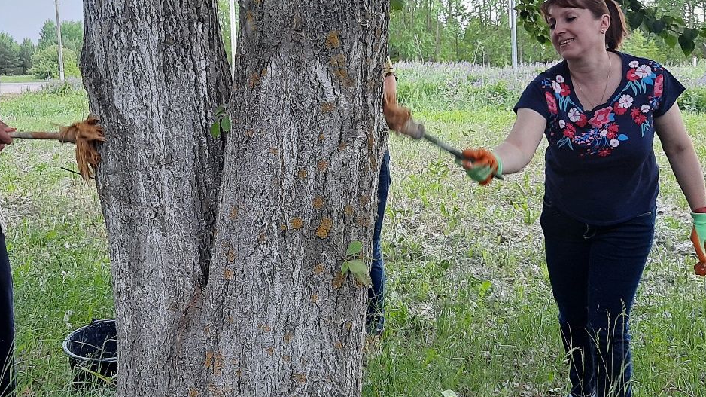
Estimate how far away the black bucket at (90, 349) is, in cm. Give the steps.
Edge pixels: (90, 322), (90, 386)
Physical size ≈ 27.8 cm
Size in the image = 386 - 322 = 64 px
Focal length ≈ 720 px
Distance = focal length × physical size / size in the image = 720 × 27.8 / 64 = 312.8 cm
